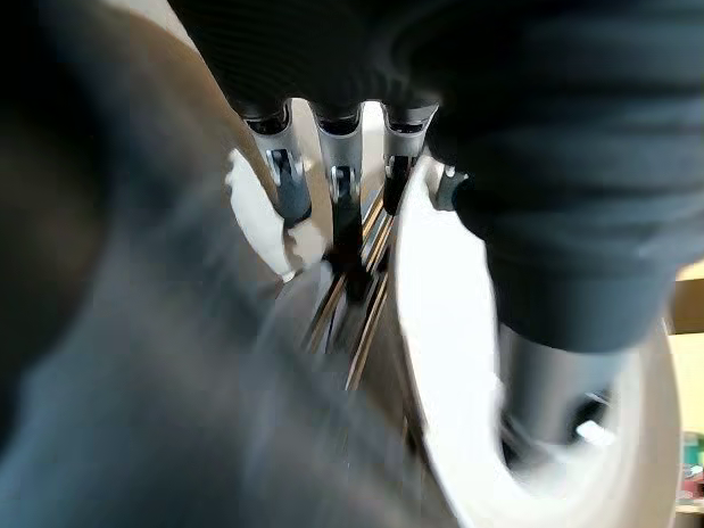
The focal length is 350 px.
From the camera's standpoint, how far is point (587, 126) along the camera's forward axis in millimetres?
53

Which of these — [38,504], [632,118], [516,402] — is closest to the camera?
[632,118]

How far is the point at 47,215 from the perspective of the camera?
109 mm

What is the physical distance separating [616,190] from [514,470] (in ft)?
0.411

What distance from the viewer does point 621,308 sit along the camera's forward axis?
8.1 cm

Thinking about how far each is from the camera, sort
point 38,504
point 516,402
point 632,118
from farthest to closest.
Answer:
point 516,402, point 38,504, point 632,118

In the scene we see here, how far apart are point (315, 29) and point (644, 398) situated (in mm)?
250

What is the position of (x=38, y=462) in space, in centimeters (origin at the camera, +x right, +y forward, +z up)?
(-8.0, 8.9, -5.1)

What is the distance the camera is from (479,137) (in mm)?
62

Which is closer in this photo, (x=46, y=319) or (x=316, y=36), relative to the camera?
(x=316, y=36)

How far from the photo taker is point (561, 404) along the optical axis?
11.0 centimetres

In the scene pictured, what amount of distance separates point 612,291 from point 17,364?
148mm

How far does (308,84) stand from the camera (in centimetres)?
8.4

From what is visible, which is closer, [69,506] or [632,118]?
[632,118]

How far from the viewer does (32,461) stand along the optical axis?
88 mm

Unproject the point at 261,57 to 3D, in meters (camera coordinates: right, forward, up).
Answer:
(-0.020, 0.081, 0.045)

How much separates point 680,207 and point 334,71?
7.0cm

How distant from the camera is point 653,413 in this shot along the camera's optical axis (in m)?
0.196

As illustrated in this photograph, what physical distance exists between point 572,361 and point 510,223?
0.053 metres

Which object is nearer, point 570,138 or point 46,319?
point 570,138

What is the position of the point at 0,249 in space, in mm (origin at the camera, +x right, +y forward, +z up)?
(-95, 98, 4)

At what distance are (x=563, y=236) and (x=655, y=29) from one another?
1.23 inches

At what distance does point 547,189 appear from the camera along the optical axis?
6.1cm
